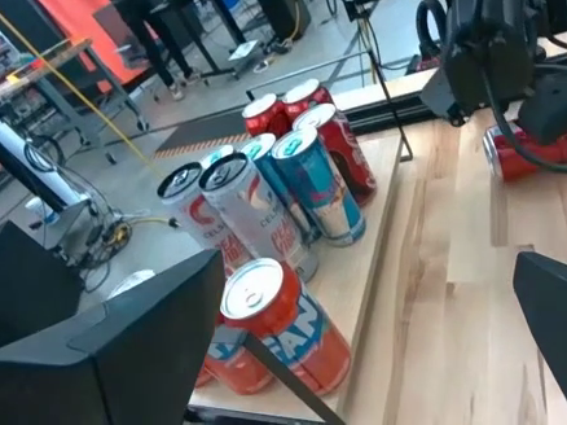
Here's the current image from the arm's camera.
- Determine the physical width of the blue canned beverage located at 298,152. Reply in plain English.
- To fit around the blue canned beverage located at 298,152, the fingers should spread 4.9 cm.
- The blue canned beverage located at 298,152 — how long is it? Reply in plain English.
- Tip to tip, the blue canned beverage located at 298,152 measures about 14.1 cm.
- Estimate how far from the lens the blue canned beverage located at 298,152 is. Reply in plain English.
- By my estimate, the blue canned beverage located at 298,152 is 41.2 cm from the camera.
